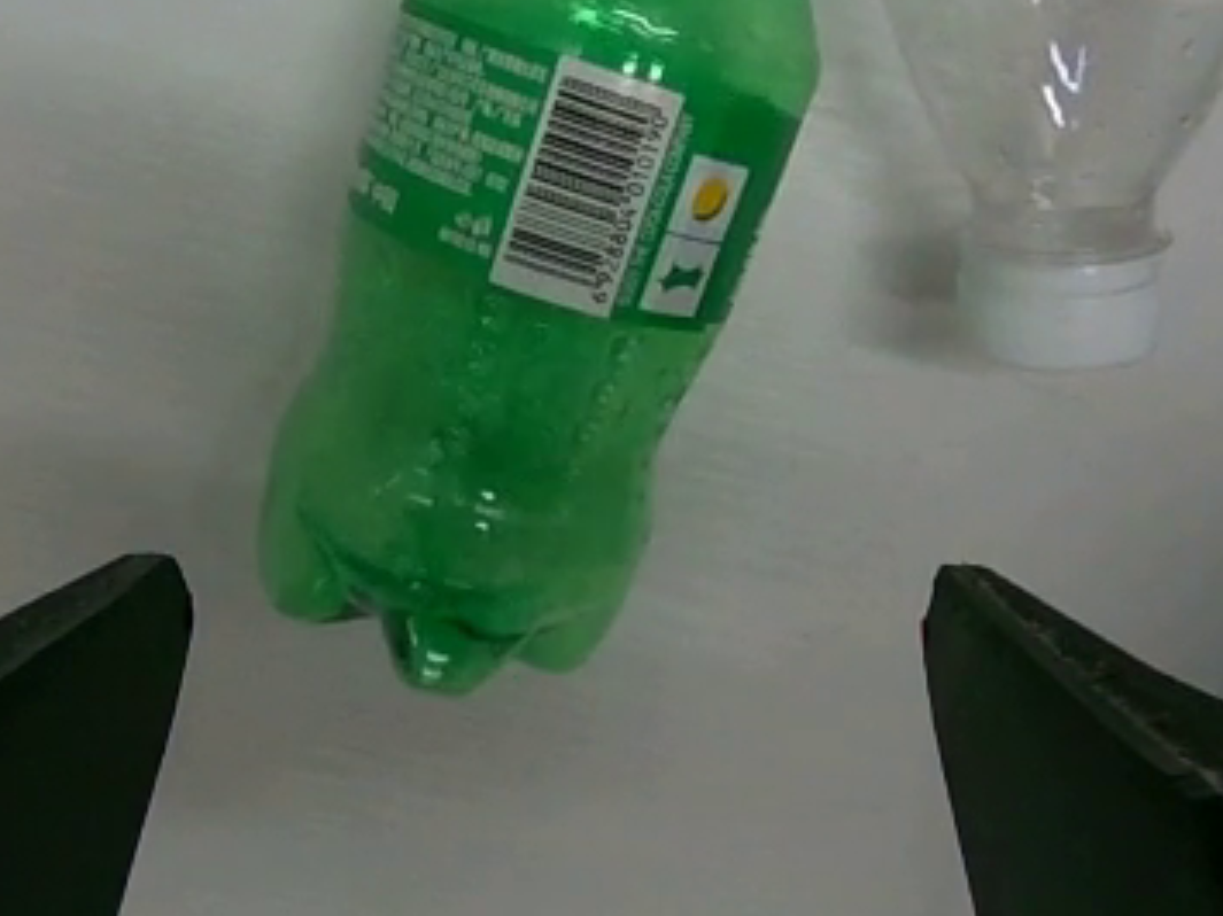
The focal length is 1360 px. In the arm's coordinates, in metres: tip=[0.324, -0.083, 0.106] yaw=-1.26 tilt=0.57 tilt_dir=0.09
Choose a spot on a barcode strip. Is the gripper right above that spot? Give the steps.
Barcode strip: pixel (604, 136)
Spot straight below the gripper: (517, 449)
Error right in the picture: about 0.011 m
Error up in the picture: about 0.045 m
Picture right, in the arm's axes = (cos(yaw), sin(yaw)) = (cos(-1.26), sin(-1.26)) = (0.306, -0.952)
Picture up, in the arm's axes = (-sin(yaw), cos(yaw)) = (0.952, 0.306)
Move = error right * picture right + error up * picture up = 0.011 * (0.306, -0.952) + 0.045 * (0.952, 0.306) = (0.046, 0.003) m
New position = tip + move = (0.324, -0.083) + (0.046, 0.003) = (0.370, -0.080) m
Distance to move = sqrt(0.046^2 + 0.003^2) = 0.046 m
Lined up (within 0.02 m)? 0.046 >= 0.02, so no
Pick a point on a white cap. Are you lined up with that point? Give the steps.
White cap: pixel (1042, 315)
Spot straight below the gripper: (517, 449)
Error right in the picture: about 0.082 m
Error up in the picture: about 0.015 m
Picture right, in the arm's axes = (cos(yaw), sin(yaw)) = (cos(-1.26), sin(-1.26)) = (0.306, -0.952)
Picture up, in the arm's axes = (-sin(yaw), cos(yaw)) = (0.952, 0.306)
Move = error right * picture right + error up * picture up = 0.082 * (0.306, -0.952) + 0.015 * (0.952, 0.306) = (0.039, -0.073) m
New position = tip + move = (0.324, -0.083) + (0.039, -0.073) = (0.363, -0.156) m
Distance to move = sqrt(0.039^2 + (-0.073)^2) = 0.083 m
Lined up (within 0.02 m)? 0.083 >= 0.02, so no
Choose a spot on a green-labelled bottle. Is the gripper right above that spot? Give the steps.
Green-labelled bottle: pixel (604, 46)
Spot straight below the gripper: (517, 449)
Error right in the picture: about 0.012 m
Error up in the picture: about 0.056 m
Picture right, in the arm's axes = (cos(yaw), sin(yaw)) = (cos(-1.26), sin(-1.26)) = (0.306, -0.952)
Picture up, in the arm's axes = (-sin(yaw), cos(yaw)) = (0.952, 0.306)
Move = error right * picture right + error up * picture up = 0.012 * (0.306, -0.952) + 0.056 * (0.952, 0.306) = (0.057, 0.006) m
New position = tip + move = (0.324, -0.083) + (0.057, 0.006) = (0.381, -0.077) m
Distance to move = sqrt(0.057^2 + 0.006^2) = 0.057 m
Lined up (within 0.02 m)? 0.057 >= 0.02, so no
